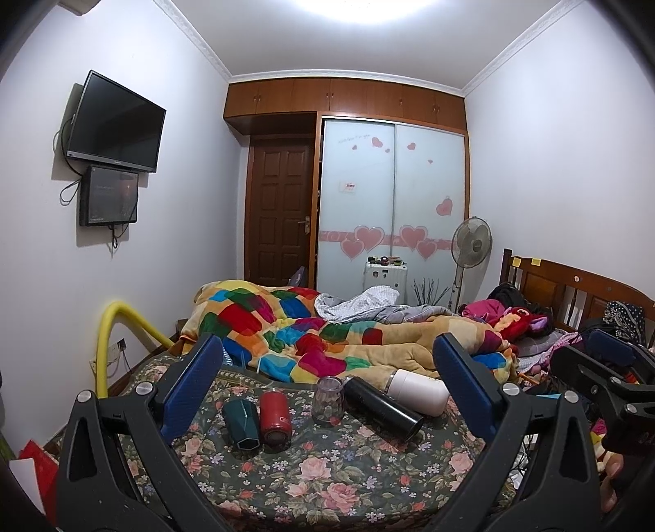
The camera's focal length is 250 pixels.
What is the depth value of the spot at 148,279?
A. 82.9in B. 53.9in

B

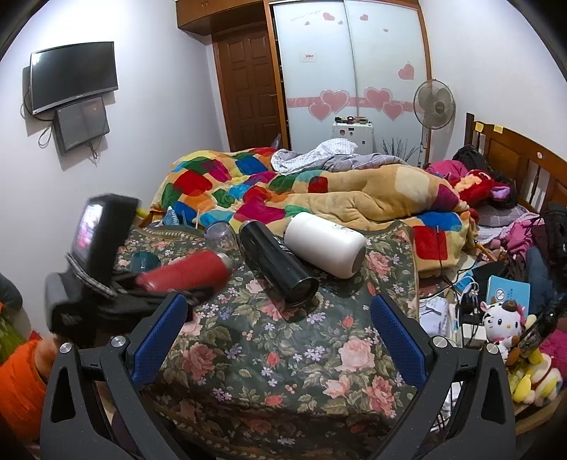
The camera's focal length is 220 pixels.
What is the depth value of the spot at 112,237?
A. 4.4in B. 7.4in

A

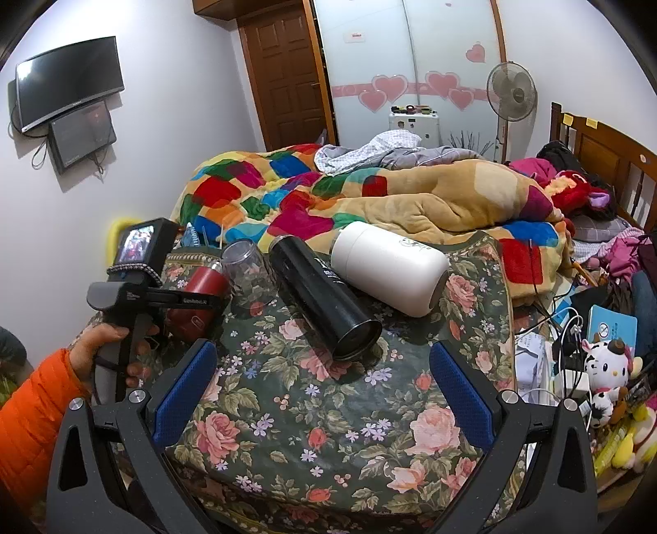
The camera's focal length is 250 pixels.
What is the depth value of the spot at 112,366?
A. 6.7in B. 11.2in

A

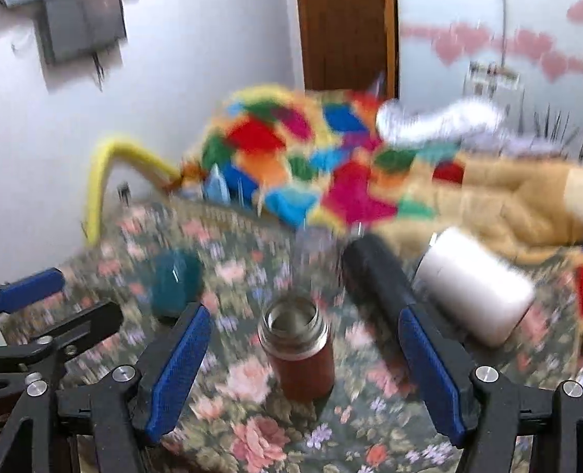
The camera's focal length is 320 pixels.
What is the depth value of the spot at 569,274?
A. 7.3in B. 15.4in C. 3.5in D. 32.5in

B

